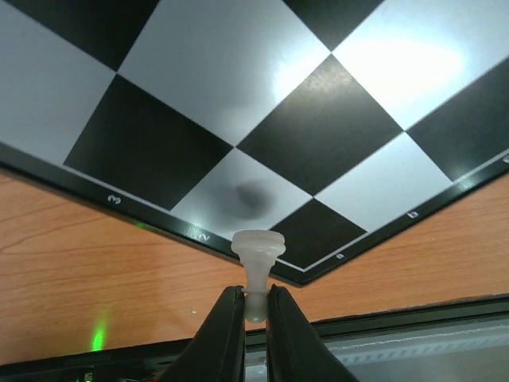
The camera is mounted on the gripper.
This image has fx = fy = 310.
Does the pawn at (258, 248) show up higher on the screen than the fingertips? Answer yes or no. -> Yes
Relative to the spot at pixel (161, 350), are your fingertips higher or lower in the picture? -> Higher
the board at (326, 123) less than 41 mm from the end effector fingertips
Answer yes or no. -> No
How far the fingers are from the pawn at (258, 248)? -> 19 mm
